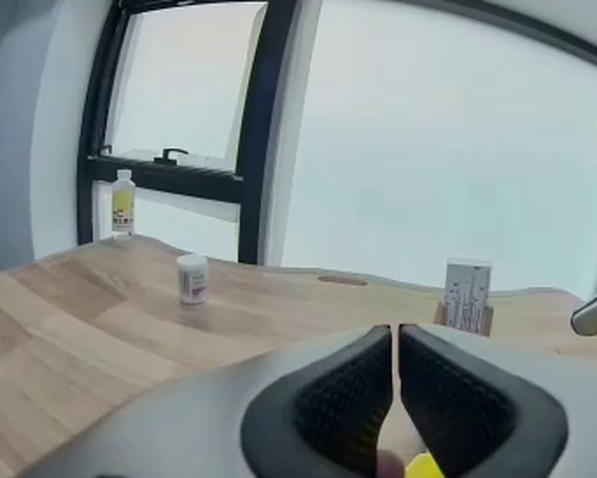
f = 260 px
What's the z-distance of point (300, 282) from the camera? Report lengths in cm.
63.3 cm
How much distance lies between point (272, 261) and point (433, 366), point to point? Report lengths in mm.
1031 mm
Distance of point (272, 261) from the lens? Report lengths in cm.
109.9 cm
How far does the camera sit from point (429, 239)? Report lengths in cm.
92.5 cm
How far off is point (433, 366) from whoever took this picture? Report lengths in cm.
8.0 cm
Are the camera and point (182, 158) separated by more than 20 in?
yes
